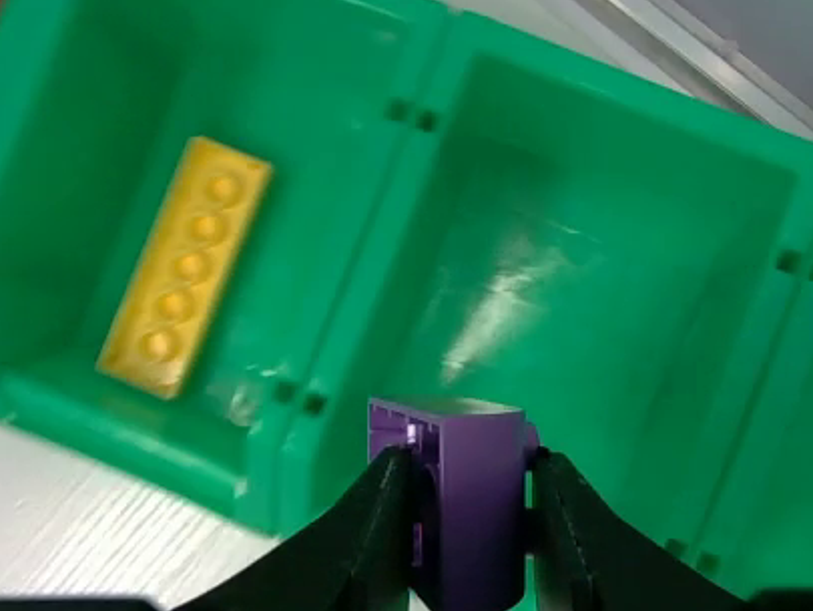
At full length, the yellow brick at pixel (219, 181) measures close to 95 millimeters.
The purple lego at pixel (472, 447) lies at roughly 124 millimeters from the camera.
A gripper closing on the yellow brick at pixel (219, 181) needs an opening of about 34 millimeters.
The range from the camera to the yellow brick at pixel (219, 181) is 299 millimeters.
